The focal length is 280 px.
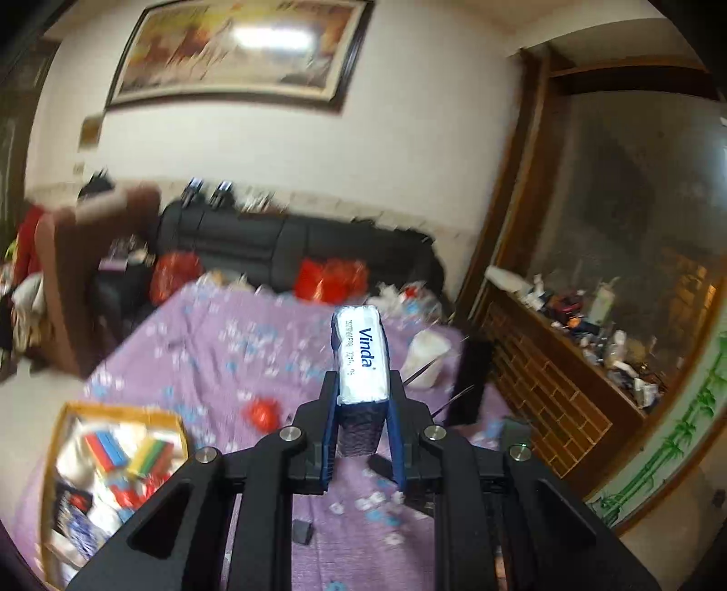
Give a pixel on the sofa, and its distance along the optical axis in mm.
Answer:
[291,245], 1533 mm

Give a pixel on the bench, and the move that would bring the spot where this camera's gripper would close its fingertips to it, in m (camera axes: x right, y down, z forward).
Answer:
[218, 355], offset (-0.309, 0.070, 0.409)

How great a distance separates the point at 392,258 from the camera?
67.78 inches

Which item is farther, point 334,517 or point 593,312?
point 593,312

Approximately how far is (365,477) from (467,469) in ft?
1.28

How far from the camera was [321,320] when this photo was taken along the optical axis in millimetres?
779

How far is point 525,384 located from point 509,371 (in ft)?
0.46

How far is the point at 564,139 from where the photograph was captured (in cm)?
116.7

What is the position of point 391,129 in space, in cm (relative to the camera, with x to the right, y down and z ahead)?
(19.3, -115.5, 156.7)

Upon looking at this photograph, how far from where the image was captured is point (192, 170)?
58.04 inches

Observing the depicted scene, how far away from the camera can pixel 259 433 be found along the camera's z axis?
405 mm

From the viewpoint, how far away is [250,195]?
5.228 ft

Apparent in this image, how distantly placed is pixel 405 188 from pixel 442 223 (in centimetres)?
37.6

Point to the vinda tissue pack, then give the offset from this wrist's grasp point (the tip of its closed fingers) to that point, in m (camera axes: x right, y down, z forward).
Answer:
(361, 358), offset (0.000, -0.013, -0.015)

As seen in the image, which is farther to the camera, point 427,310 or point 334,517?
point 427,310

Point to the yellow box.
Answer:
(121, 411)

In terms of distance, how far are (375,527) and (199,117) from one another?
2.17 metres

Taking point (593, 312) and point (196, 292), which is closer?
point (196, 292)

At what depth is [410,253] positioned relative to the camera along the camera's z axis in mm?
1756

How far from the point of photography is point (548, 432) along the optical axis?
2.935 feet

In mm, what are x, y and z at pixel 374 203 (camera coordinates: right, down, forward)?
(78, -687, 1787)
